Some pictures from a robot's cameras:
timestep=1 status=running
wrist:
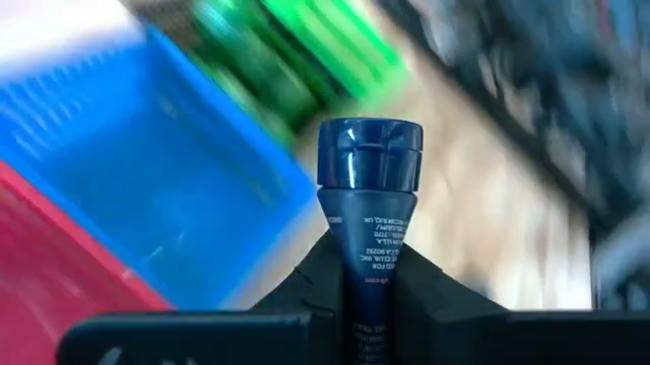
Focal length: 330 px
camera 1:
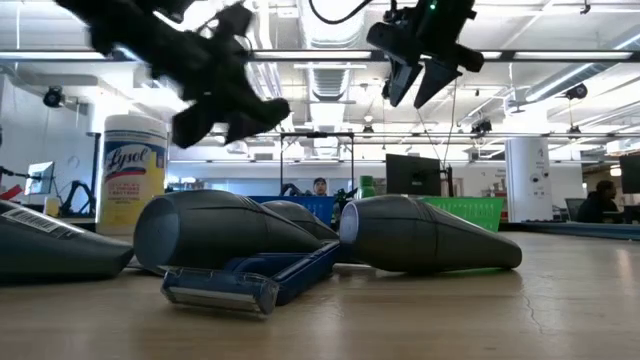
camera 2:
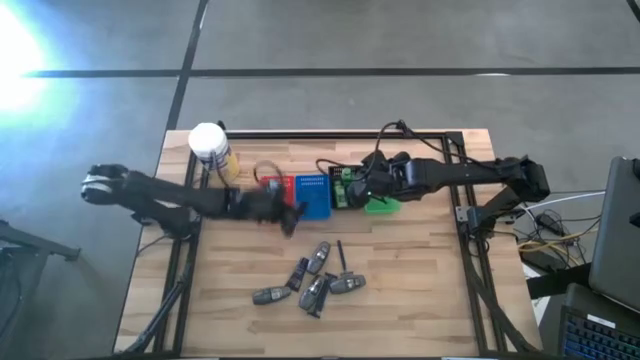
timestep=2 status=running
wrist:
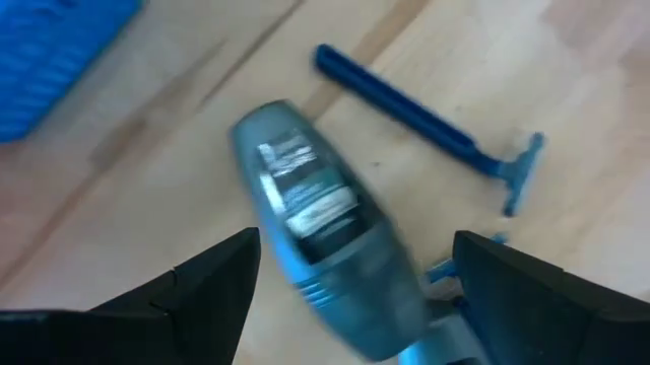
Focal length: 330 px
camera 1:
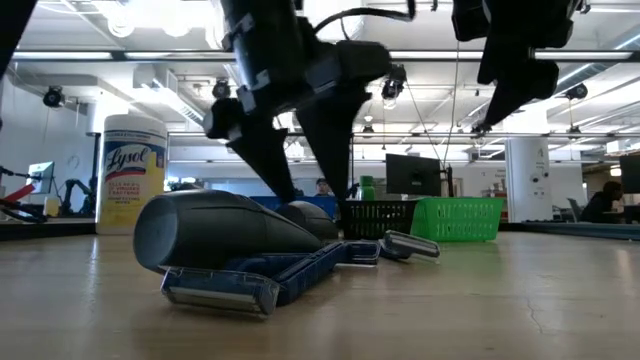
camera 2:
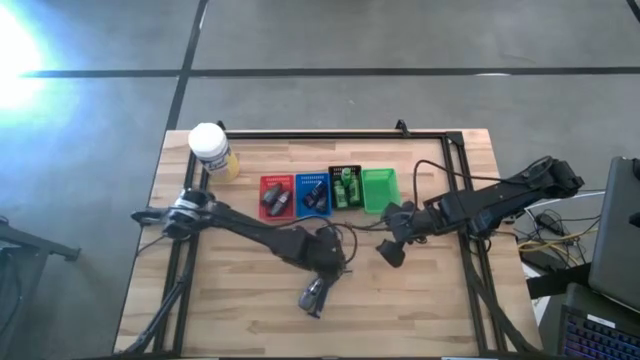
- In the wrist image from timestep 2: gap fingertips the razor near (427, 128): 2.9 inches
